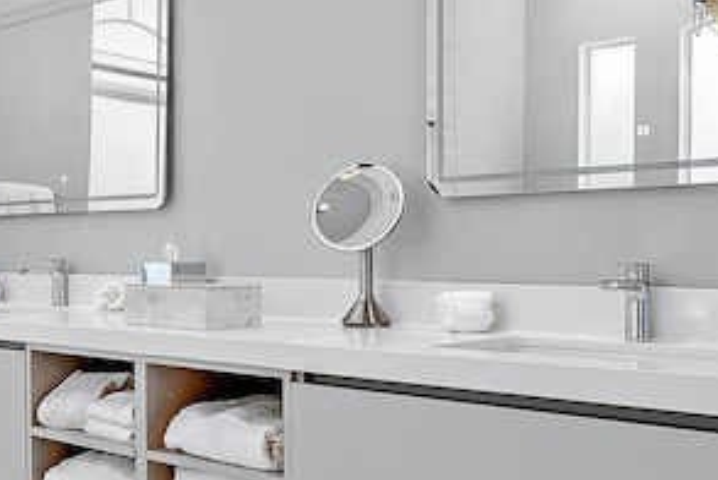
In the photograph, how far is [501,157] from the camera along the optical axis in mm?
2074

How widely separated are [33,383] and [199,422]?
520mm

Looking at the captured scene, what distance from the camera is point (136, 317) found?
218 cm

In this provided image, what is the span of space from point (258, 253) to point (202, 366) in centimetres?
57

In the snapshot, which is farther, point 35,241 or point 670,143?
point 35,241

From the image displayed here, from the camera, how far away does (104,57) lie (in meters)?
2.80

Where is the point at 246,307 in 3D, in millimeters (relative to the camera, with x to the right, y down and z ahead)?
(-228, 136, 2129)

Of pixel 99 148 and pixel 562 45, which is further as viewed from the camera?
pixel 99 148

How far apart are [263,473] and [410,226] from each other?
2.06 feet

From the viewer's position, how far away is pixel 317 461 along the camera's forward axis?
1.74 meters

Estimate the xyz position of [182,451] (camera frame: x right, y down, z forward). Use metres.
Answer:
(-0.33, 0.40, 1.97)

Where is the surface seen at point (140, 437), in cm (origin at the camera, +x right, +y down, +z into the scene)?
(-42, 38, 200)

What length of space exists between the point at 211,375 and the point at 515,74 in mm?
838

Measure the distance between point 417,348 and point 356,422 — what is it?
0.50ft

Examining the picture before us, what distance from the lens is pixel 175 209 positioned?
2647 mm

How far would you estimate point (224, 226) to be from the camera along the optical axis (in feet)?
8.30

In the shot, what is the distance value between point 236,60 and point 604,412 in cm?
138

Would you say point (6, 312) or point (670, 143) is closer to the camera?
point (670, 143)

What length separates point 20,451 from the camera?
7.37 feet

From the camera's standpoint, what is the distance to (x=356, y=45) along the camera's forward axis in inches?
90.0

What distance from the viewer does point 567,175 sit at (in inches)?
78.6
